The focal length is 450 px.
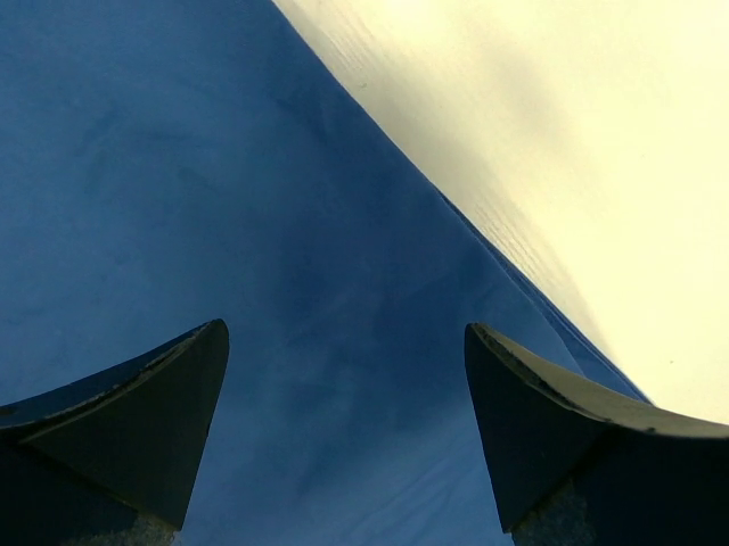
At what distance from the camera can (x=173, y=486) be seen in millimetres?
107

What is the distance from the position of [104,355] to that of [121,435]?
15.8 cm

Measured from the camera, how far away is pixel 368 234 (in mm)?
196

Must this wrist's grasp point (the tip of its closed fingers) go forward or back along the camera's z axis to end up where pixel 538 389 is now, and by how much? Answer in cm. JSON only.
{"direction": "back", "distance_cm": 6.1}

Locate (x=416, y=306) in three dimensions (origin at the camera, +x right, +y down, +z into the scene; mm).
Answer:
(23, 12, 189)

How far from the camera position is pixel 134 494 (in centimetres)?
8.9

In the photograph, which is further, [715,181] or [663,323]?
[663,323]

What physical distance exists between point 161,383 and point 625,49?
22.3 cm

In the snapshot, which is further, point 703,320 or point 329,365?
point 703,320

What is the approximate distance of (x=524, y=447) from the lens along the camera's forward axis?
9.5cm

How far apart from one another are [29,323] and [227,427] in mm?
104

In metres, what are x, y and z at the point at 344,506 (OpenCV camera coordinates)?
(-0.008, 0.104, 0.203)

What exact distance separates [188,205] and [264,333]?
66 millimetres

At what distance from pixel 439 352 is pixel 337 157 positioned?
9.1cm

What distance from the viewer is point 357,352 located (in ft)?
0.649

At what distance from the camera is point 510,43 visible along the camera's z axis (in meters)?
0.184

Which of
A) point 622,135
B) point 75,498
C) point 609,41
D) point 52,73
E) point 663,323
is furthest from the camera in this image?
point 663,323

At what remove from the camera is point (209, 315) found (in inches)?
8.32

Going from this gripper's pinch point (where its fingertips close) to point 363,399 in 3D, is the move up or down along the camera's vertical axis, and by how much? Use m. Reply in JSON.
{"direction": "down", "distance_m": 0.036}

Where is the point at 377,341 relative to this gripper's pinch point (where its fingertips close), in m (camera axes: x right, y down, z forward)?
(0.012, 0.011, 0.045)

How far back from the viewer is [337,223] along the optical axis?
0.643 ft

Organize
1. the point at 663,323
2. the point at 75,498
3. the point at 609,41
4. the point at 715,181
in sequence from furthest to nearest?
the point at 663,323 > the point at 715,181 > the point at 609,41 > the point at 75,498

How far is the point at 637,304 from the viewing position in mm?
262

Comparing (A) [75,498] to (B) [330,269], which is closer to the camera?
(A) [75,498]

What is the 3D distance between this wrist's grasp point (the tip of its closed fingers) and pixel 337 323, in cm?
5.3

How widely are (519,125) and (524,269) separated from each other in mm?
75

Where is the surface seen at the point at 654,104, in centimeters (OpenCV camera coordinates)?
(13.7, -8.2, 20.7)
